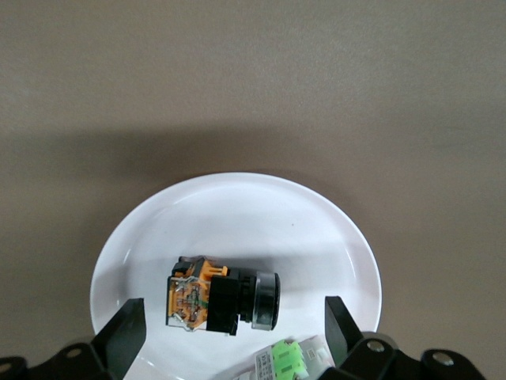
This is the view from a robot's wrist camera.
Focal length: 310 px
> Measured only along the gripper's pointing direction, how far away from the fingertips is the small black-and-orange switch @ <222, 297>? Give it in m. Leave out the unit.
0.016
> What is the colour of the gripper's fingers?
Black
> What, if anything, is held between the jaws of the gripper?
The gripper does not appear to be holding anything.
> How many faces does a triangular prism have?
Five faces
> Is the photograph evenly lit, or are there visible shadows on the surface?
A soft, dark shadow is visible on the surface.
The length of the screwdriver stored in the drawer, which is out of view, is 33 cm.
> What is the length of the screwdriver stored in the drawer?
33 cm
